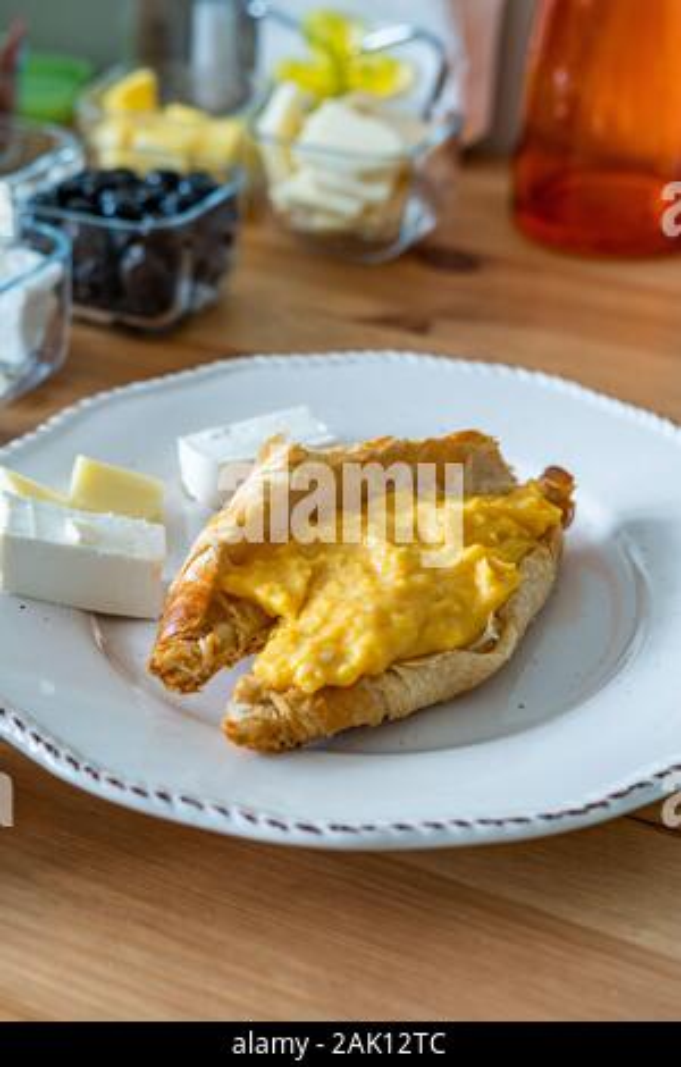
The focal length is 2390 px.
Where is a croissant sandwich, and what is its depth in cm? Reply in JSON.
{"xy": [359, 586], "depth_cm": 74.4}
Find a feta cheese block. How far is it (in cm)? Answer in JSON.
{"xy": [239, 450], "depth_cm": 85.1}
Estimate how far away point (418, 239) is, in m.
1.115
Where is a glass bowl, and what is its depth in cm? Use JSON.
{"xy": [150, 259], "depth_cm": 98.1}
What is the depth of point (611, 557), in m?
0.832
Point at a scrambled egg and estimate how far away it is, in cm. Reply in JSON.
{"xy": [387, 591], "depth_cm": 73.9}
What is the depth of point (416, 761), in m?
0.718
